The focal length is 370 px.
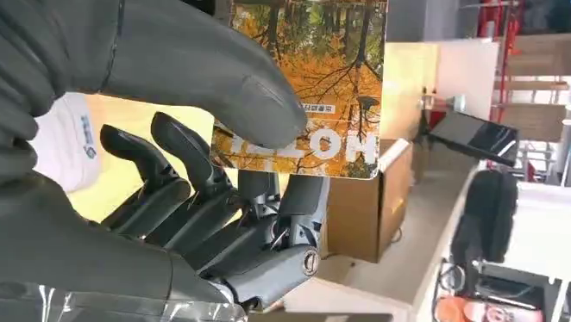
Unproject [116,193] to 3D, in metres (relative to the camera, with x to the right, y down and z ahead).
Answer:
(-0.172, 0.033, 0.380)

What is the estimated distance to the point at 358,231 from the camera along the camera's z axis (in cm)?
77.6

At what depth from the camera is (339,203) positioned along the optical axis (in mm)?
781

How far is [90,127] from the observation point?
0.338 m

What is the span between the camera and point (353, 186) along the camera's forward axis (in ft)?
2.451

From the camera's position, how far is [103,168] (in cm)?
36.3

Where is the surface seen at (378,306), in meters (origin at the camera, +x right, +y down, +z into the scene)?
(0.147, 0.231, 0.578)

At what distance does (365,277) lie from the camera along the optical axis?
38.53 inches

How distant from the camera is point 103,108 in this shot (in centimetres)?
35.8

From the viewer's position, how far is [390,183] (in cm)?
73.6

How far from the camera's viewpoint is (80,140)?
1.079 feet
